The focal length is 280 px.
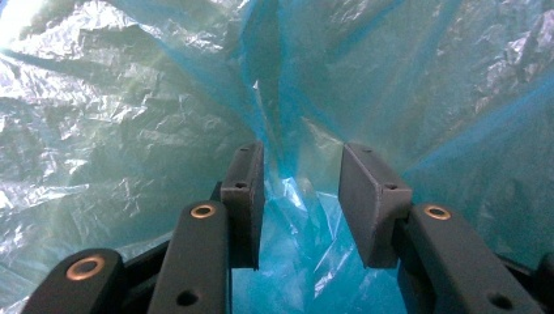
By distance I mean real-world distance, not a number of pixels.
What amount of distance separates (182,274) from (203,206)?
23 millimetres

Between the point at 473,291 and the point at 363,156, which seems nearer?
the point at 473,291

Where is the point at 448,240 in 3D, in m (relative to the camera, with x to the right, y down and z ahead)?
(0.037, 0.018, 0.061)

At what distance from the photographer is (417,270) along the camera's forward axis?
0.066m

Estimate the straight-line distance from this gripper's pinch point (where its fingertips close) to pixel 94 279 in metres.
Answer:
0.077

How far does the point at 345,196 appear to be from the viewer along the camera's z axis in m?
0.107

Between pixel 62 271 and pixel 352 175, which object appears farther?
pixel 352 175

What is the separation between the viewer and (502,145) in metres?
0.193

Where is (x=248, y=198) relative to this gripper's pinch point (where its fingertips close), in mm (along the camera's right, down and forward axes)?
(-17, 3, -38)

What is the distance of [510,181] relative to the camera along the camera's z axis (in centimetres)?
19.3

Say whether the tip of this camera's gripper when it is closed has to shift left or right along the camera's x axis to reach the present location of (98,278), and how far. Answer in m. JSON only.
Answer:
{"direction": "left", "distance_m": 0.043}

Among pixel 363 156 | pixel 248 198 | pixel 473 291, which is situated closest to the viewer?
pixel 473 291

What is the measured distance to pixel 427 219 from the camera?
2.68 inches

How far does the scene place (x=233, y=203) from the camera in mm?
76

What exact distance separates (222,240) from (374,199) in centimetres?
4.2

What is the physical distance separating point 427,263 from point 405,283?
0.044 ft

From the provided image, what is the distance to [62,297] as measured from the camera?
0.048m

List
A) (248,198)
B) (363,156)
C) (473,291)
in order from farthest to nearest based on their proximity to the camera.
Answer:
(363,156) → (248,198) → (473,291)

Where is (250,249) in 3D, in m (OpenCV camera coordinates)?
(-0.008, 0.026, 0.079)

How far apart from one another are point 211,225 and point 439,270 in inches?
1.91

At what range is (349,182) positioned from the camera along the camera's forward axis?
100 mm

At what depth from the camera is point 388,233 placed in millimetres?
78

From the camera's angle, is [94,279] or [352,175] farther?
[352,175]

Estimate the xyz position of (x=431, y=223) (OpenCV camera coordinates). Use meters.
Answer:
(0.037, 0.016, 0.067)

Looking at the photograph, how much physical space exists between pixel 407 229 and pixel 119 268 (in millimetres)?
67
